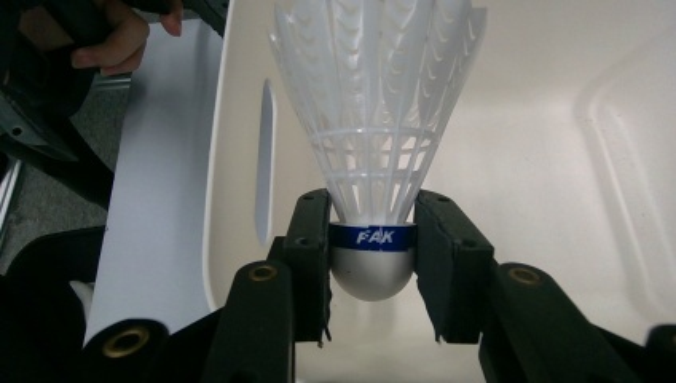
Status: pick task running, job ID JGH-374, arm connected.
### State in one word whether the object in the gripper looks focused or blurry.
Focused

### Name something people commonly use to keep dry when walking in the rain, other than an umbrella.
A raincoat

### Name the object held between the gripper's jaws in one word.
Shuttlecock

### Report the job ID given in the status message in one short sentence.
The job ID is JGH-374.

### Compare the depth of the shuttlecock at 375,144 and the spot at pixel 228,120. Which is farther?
the spot at pixel 228,120

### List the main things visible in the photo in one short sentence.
A white shuttlecock with a blue band, black gripper jaws, a cream plastic bin and part of a person's hand are visible.

